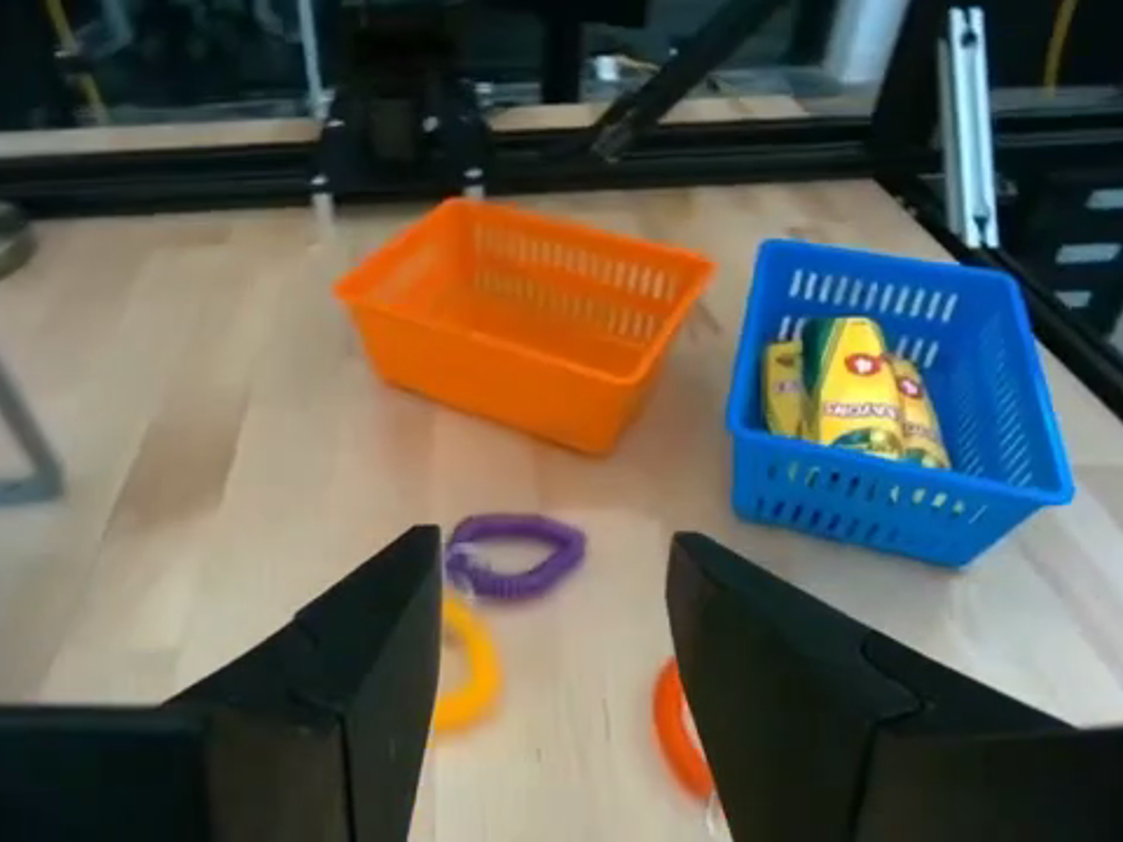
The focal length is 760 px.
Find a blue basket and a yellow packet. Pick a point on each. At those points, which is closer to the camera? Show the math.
Blue basket: pixel (897, 506), depth ≈ 29.5 cm
Yellow packet: pixel (850, 384), depth ≈ 34.0 cm
Comparison: 29.5 < 34.0
Closer to the camera: blue basket
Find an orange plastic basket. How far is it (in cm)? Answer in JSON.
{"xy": [515, 305], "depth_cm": 46.1}
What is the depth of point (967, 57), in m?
0.475
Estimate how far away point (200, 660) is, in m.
0.286
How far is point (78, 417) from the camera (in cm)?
40.7
